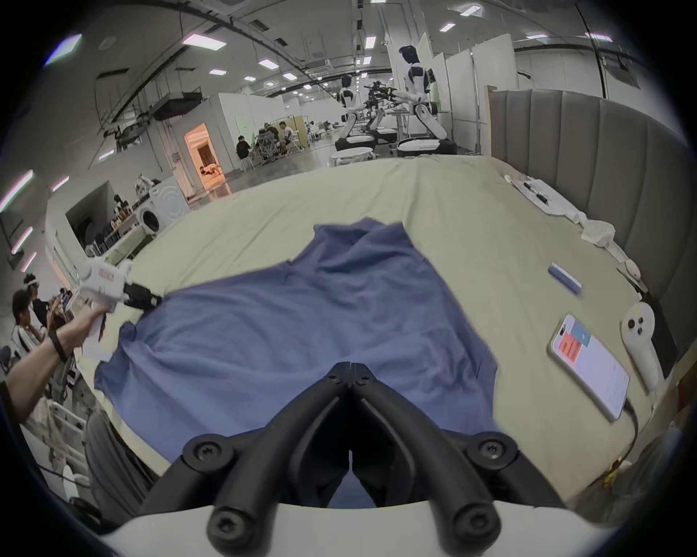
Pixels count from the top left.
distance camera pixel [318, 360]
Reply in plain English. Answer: Pixel [318, 360] lies at roughly 201 mm from the camera.
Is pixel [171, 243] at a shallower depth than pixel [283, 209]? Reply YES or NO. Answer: NO.
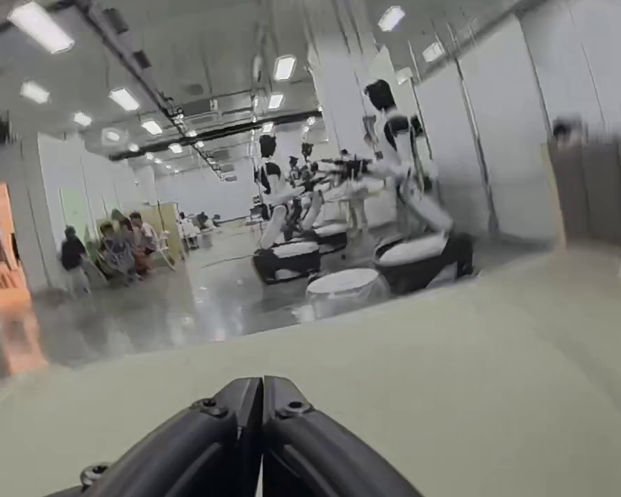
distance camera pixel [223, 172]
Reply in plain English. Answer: Pixel [223, 172] lies at roughly 7479 mm from the camera.
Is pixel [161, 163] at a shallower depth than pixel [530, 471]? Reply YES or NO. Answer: NO.
